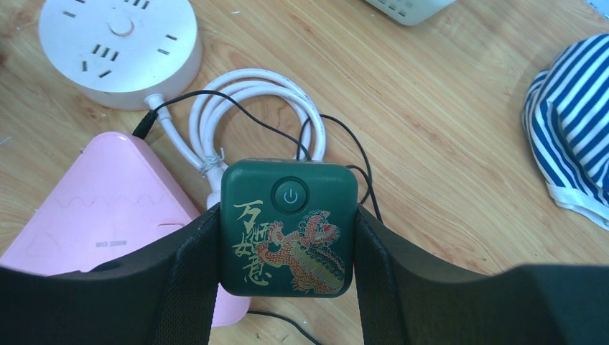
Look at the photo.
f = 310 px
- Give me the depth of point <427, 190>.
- 25.5 centimeters from the camera.
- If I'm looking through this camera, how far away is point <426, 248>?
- Looks like 24.4 centimeters.
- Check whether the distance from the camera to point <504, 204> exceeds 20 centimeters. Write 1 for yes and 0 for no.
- 1
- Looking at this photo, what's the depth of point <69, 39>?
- I'd estimate 20.3 centimeters.
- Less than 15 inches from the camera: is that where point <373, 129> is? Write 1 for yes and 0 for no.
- 1
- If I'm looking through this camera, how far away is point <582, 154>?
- Approximately 24.7 centimeters.
